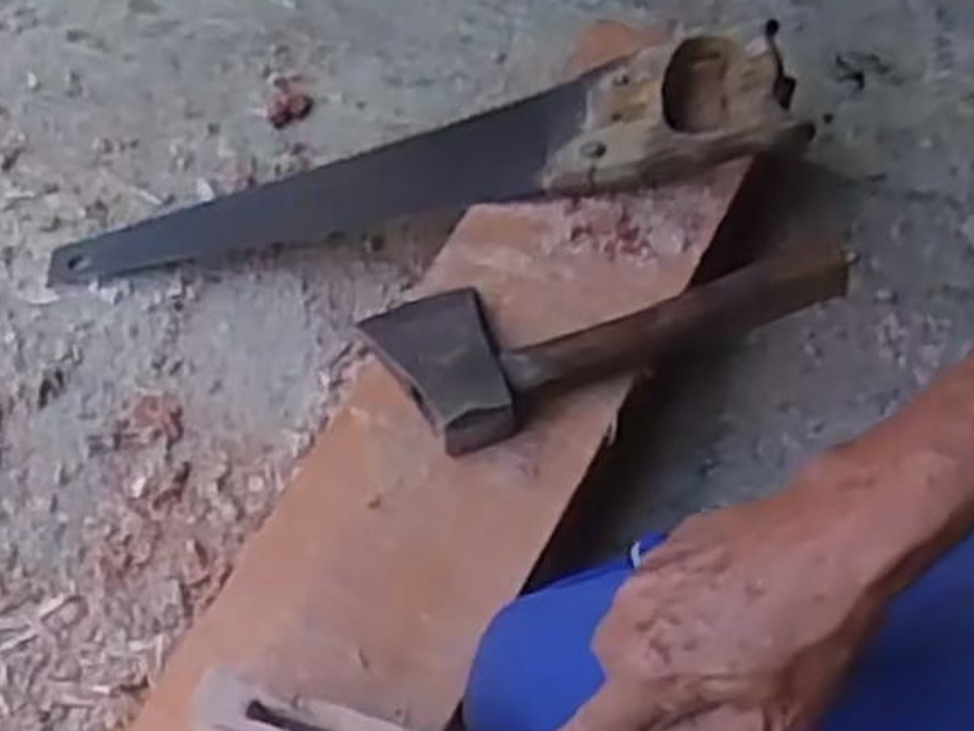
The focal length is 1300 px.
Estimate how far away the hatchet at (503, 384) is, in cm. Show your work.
Edge pixels: (415, 400), (835, 244)
True size ≈ 28.0 cm
Size in the image = √((835 − 415)² + (400 − 244)²) = 448 px
Depth = focal length × true size / size in the image = 1300 × 28.0 / 448 = 81.2 cm
